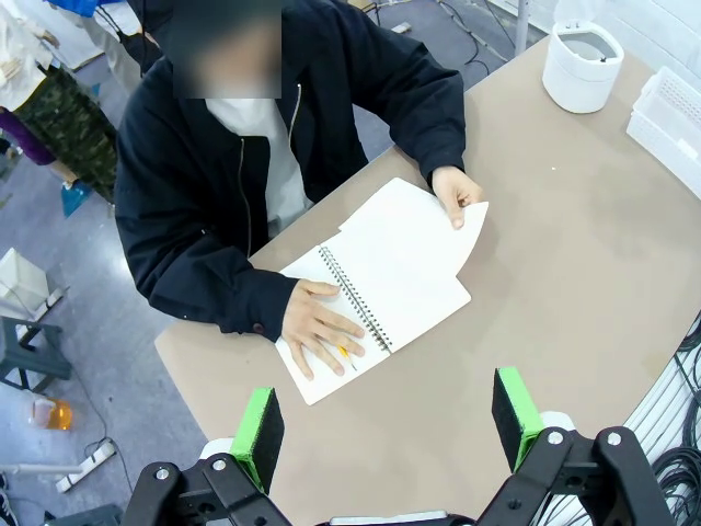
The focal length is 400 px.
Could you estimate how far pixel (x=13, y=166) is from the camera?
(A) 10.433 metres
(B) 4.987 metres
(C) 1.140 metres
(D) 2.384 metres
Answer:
(D)
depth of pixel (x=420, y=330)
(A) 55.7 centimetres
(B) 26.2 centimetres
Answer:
(A)
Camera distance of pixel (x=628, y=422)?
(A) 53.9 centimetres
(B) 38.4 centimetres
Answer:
(A)
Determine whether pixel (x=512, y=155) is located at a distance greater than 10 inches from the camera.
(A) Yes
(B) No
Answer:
(A)
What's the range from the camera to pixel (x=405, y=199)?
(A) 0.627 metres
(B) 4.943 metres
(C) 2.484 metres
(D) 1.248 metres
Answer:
(A)
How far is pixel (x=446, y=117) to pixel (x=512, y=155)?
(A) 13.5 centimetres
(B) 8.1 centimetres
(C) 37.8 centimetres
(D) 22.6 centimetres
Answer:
(A)
